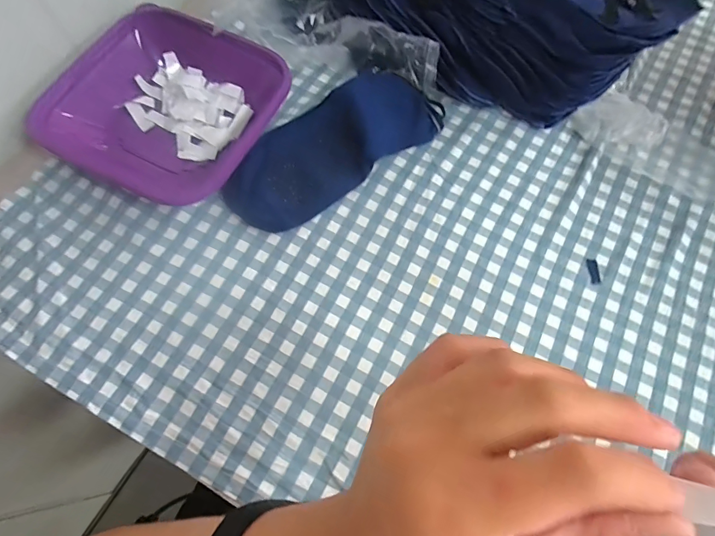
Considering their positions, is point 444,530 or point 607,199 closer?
point 444,530

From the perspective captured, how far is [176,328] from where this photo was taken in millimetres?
336

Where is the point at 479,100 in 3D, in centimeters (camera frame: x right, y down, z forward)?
(12.2, -16.8, 41.7)

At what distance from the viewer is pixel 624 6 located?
35.8 centimetres

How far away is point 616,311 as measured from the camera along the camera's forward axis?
0.350 m

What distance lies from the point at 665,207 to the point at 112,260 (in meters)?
0.502

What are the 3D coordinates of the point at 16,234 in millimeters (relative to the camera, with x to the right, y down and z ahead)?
(-296, -29, 361)

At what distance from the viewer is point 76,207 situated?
1.231ft

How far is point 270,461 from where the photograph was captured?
302 millimetres

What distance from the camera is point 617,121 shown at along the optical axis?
40.5cm

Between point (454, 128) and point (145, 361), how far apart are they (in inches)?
13.75

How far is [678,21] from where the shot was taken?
0.325 meters

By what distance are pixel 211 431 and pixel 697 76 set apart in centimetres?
59.6

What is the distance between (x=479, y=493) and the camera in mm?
122

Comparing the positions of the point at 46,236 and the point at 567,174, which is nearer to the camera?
the point at 46,236

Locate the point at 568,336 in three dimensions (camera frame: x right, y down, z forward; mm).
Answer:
(174, 56, 344)

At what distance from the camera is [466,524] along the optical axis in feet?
0.396

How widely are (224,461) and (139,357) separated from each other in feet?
0.349

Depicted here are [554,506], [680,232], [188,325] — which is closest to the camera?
[554,506]

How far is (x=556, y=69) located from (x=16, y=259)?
0.496 m

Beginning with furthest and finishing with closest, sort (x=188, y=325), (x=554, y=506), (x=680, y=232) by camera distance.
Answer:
1. (x=680, y=232)
2. (x=188, y=325)
3. (x=554, y=506)

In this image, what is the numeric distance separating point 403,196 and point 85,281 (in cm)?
28.5
